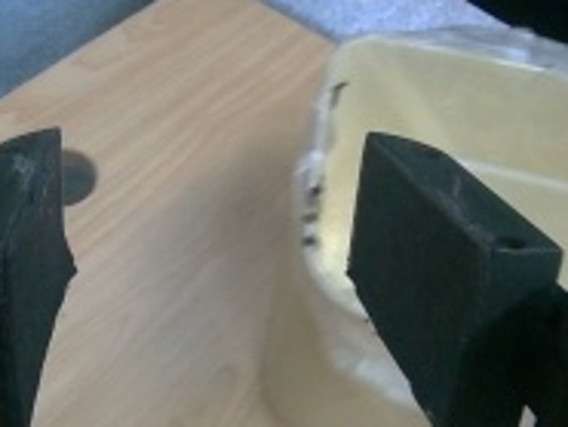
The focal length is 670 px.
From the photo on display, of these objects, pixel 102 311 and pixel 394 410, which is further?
pixel 102 311

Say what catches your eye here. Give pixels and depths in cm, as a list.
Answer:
- container [560,164]: 37.1 cm

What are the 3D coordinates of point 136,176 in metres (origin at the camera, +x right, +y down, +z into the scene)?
(-0.099, -0.025, 0.437)

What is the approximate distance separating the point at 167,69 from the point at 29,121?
11.5 cm

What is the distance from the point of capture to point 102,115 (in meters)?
0.462

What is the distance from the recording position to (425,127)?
36.6 cm

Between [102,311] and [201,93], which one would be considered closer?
[102,311]

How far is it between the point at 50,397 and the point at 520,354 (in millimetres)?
309

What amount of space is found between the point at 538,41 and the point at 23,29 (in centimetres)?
124.0

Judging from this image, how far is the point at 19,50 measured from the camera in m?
1.307

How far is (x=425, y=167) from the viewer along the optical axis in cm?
9.8

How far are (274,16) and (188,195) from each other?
204 mm

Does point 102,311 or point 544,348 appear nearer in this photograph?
point 544,348

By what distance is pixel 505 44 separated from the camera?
350 millimetres

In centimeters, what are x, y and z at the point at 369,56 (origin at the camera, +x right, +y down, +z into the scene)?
(4.1, -7.8, 33.9)

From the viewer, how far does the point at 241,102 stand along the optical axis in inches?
19.51

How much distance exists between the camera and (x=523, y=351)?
0.277 ft

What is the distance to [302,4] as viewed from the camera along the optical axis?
5.115 feet
